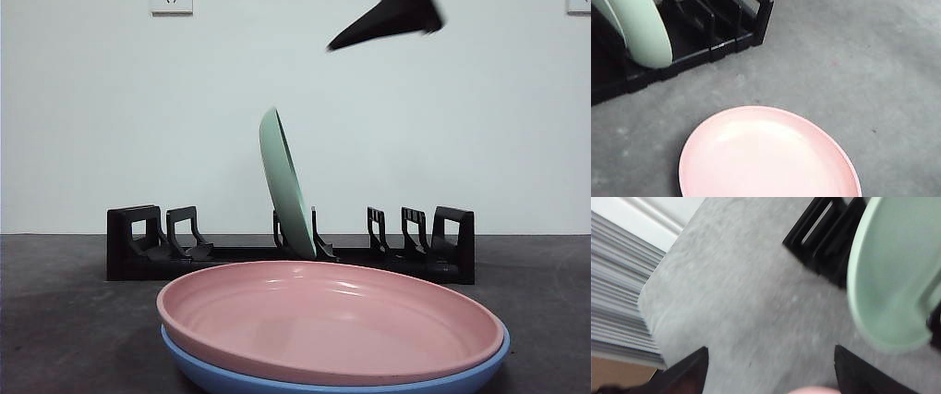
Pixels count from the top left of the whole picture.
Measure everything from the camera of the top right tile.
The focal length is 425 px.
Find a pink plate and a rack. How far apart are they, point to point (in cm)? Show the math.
Pink plate: pixel (770, 188), depth ≈ 47.9 cm
Rack: pixel (629, 52), depth ≈ 46.9 cm
Gap across the image ≈ 21.5 cm
Depth gap = 47.9 − 46.9 = 1.0 cm
Distance = √(gap across the image² + depth gap²) = √(21.5² + 1.0²) = 21.5 cm
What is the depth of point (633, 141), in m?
0.475
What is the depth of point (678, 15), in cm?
61.1
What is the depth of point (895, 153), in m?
0.579
